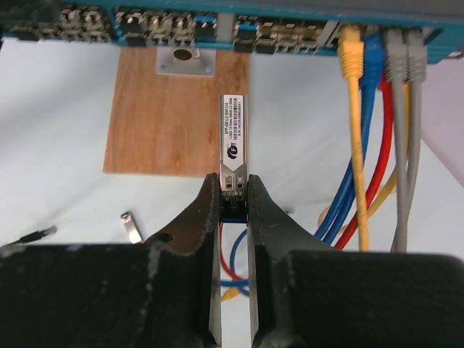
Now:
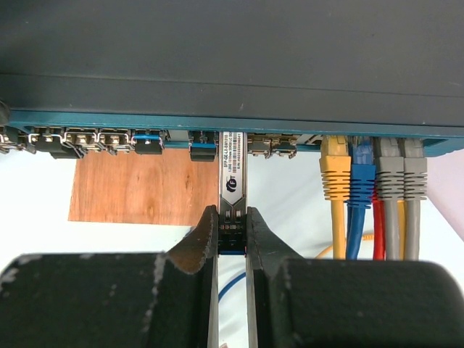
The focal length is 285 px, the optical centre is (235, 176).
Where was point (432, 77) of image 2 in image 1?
out of view
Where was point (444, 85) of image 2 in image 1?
out of view
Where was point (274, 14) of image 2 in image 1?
out of view
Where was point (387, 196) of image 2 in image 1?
[394, 74]
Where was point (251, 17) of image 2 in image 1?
out of view
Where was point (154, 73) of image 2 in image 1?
out of view
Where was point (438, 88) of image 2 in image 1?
out of view
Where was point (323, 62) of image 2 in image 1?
out of view
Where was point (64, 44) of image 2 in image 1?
out of view
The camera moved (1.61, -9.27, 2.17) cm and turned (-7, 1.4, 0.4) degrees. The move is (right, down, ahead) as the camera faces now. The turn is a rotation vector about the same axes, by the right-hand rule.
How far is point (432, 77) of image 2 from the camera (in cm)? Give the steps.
Same point in image 1: out of view, so can't triangulate
Depth ≈ 13.8 cm
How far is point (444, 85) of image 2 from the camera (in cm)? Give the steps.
Same point in image 1: out of view, so can't triangulate
Depth ≈ 13.8 cm
